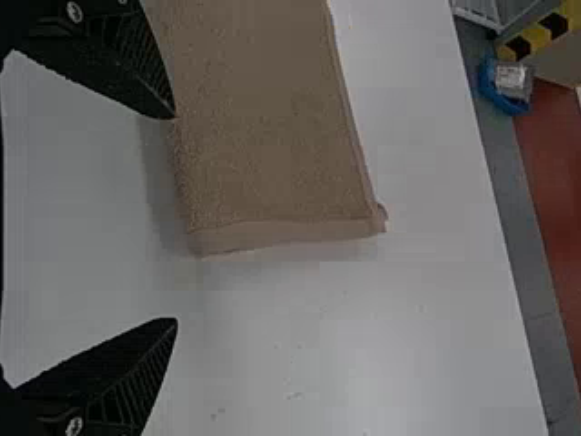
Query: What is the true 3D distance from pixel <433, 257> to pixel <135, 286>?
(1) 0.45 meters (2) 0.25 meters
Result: (2) 0.25 meters
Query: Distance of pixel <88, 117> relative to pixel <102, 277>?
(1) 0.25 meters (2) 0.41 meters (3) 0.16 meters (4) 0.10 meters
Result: (4) 0.10 meters
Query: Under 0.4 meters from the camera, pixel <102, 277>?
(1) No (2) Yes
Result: (2) Yes
